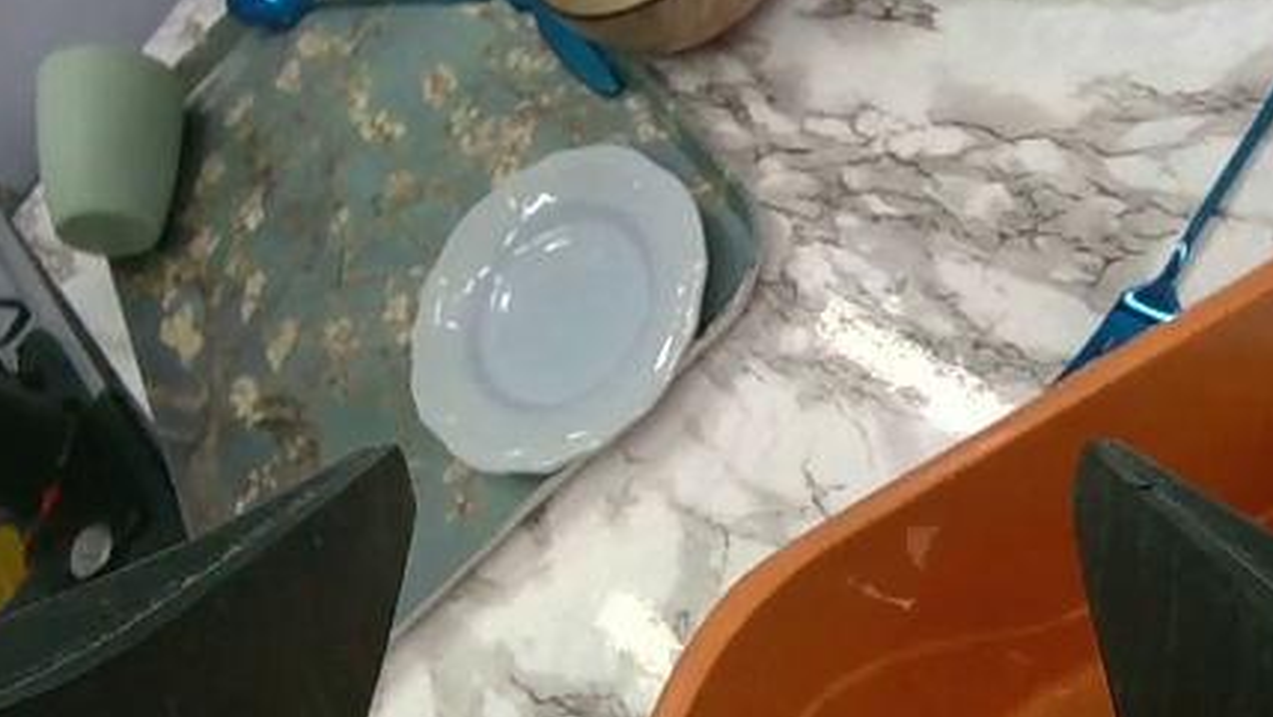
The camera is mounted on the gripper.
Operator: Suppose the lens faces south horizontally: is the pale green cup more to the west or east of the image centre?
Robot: east
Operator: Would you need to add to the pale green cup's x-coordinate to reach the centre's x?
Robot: yes
